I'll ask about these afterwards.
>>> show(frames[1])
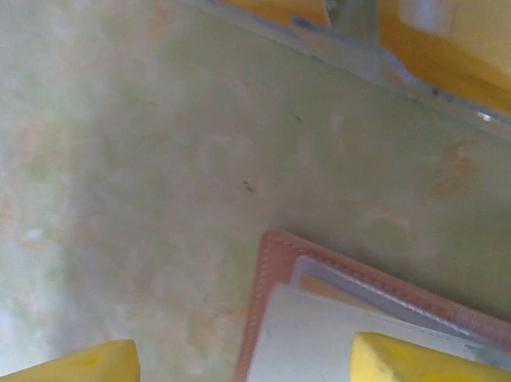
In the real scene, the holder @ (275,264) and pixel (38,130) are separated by 6.9 inches, point to point.
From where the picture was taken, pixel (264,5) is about 4.3 inches away.
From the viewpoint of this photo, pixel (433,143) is 3.9 inches away.
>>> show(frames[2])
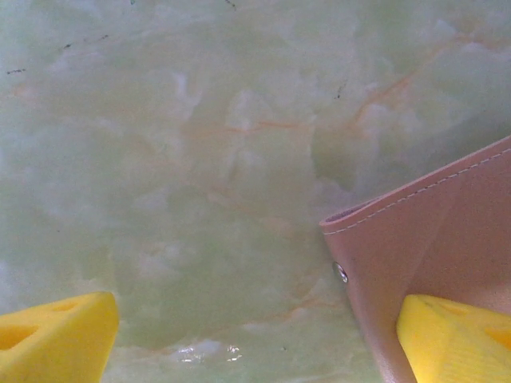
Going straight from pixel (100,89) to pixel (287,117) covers 2.2 inches.
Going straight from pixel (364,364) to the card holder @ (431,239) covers 1.8 inches.
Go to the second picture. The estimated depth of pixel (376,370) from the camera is 3.9 inches.
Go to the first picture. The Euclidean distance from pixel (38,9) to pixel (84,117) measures 2.8 inches.
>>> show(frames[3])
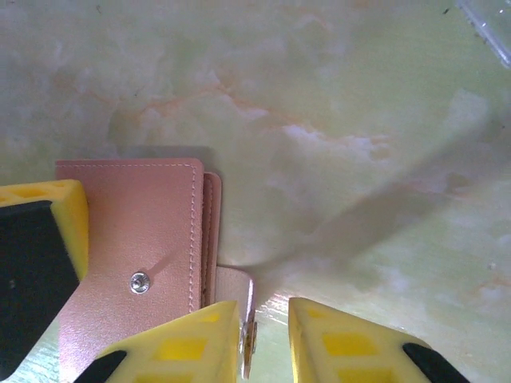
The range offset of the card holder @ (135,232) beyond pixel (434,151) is 1.0 inches.
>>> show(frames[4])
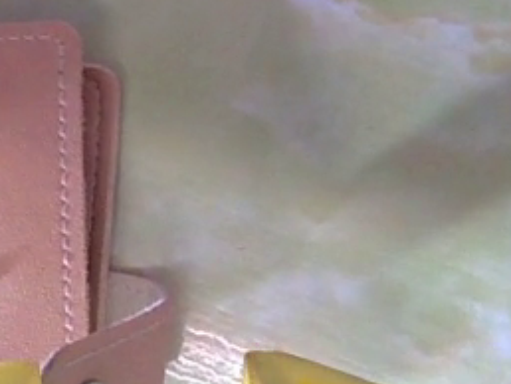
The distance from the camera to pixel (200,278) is 6.1 inches.
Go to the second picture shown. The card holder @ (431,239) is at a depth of 3.5 inches.
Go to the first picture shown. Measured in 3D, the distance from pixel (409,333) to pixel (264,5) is 4.0 inches.
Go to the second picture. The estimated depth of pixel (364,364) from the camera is 3.9 inches.
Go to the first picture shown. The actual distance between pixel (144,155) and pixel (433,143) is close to 4.6 inches.
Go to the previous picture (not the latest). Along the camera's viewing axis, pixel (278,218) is 5.1 inches out.
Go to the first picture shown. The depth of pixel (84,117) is 7.6 inches.
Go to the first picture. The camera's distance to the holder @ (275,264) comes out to 5.2 inches.
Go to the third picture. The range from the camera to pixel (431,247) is 4.6 inches.
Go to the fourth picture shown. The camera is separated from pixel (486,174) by 5.8 inches.
